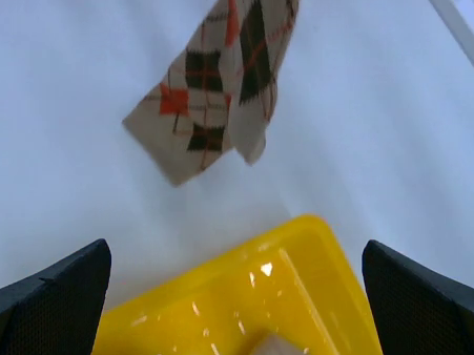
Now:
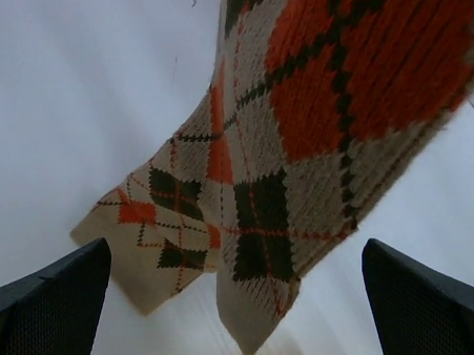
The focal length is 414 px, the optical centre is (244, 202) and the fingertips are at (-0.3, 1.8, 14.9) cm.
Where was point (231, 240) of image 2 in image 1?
[238, 81]
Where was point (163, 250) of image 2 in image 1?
[192, 137]
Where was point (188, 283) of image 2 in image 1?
[210, 163]
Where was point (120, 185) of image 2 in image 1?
[162, 80]
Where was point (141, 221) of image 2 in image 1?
[176, 110]
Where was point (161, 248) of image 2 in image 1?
[190, 135]
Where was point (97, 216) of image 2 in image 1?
[143, 108]
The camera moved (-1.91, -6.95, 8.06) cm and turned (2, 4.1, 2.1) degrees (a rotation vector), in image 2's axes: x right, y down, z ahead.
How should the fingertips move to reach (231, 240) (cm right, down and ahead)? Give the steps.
Match in image 1: (238, 81)
Lens distortion: small
Without the rotation = (238, 81) rotated by (-2, -4.1, -2.1) degrees = (204, 97)
Disparity in y = 97 - 240 = -143 px
Pixels from centre = 97 - 202 = -105 px
Depth = (focal length * move down - pixels from centre * move ahead) / disparity = (414 * (-6.95) - (-105) * 8.06) / (-143) = (-2877.3 - (-846.3)) / (-143) = -2031 / (-143) = 14.2 cm
Right of the camera = (x - centre x) * depth / focal length = (231 - 244) * 14.2 / 414 = -0.4 cm
Down from the camera = (y - centre y) * depth / focal length = (240 - 202) * 14.2 / 414 = 1.3 cm
From the fingertips = (right, down, depth) - fingertips = (-0.4, 1.3, 14.2) - (-0.3, 1.8, 14.9) = (-0.1, -0.5, -0.7) cm
If I closed now, would that point be between the fingertips? yes
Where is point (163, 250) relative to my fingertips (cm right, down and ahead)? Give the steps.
Match in image 1: (192, 137)
Lens distortion: small
Without the rotation = (192, 137) rotated by (-2, -4.1, -2.1) degrees = (160, 154)
Disparity in y = 154 - 250 = -96 px
Pixels from centre = 154 - 202 = -48 px
Depth = (focal length * move down - pixels from centre * move ahead) / disparity = (414 * (-6.95) - (-48) * 8.06) / (-96) = (-2877.3 - (-386.88)) / (-96) = -2490.42 / (-96) = 25.9 cm
Right of the camera = (x - centre x) * depth / focal length = (163 - 244) * 25.9 / 414 = -5.1 cm
Down from the camera = (y - centre y) * depth / focal length = (250 - 202) * 25.9 / 414 = 3.0 cm
From the fingertips = (right, down, depth) - fingertips = (-5.1, 3.0, 25.9) - (-0.3, 1.8, 14.9) = (-4.8, 1.2, 11.0) cm
If I closed now, would that point be between the fingertips? no
